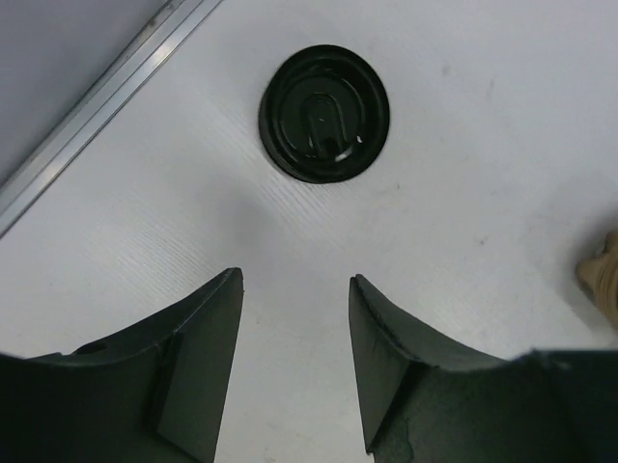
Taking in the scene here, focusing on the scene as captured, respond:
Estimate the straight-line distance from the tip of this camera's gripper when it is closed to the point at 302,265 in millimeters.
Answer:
167

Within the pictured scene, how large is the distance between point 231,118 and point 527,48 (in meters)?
0.253

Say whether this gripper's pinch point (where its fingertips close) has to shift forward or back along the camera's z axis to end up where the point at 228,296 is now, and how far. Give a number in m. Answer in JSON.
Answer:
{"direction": "back", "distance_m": 0.023}

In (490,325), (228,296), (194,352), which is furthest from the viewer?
(490,325)

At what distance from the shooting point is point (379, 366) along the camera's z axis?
0.083 metres

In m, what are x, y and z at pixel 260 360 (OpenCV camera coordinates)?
(-0.040, 0.107, 0.325)

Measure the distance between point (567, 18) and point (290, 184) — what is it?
0.892ft

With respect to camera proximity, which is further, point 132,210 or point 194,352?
point 132,210

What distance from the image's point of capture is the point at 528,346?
366 mm

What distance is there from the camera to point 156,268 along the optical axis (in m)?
0.298

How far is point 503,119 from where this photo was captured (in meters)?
0.321

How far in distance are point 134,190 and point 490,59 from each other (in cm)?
30.3

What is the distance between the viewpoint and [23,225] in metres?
0.277

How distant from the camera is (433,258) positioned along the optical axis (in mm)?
334

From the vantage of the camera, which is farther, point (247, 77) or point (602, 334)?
point (602, 334)

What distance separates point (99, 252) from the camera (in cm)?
28.9

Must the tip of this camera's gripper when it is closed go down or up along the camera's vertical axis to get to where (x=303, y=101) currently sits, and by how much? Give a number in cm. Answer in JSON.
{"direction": "up", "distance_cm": 11.2}

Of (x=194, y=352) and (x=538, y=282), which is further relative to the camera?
(x=538, y=282)

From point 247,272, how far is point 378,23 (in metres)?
0.220

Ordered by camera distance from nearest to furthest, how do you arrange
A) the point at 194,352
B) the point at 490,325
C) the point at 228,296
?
1. the point at 194,352
2. the point at 228,296
3. the point at 490,325

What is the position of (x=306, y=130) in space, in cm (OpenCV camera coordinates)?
(0.0, -7.5, 27.2)

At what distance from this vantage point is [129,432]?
2.47 inches

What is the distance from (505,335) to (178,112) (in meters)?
0.350

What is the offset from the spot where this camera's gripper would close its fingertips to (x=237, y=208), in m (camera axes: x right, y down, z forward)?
(-0.050, -0.038, 0.150)

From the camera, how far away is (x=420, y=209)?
324mm

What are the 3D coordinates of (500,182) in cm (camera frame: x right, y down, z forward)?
(17.0, -4.7, 33.1)

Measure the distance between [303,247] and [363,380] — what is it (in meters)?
0.211
